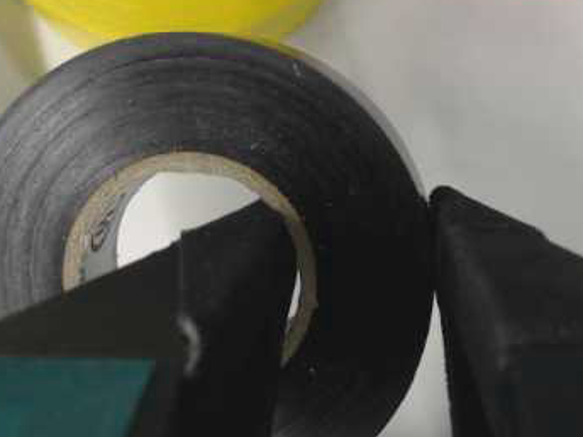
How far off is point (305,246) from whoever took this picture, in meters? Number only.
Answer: 0.142
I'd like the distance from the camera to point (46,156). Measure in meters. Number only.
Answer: 0.143
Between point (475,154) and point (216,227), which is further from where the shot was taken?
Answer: point (475,154)
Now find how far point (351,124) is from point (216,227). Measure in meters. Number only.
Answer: 0.022
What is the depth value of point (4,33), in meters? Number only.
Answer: 0.228
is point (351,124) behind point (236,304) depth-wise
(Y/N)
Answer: Y
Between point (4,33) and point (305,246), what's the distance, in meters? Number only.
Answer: 0.113
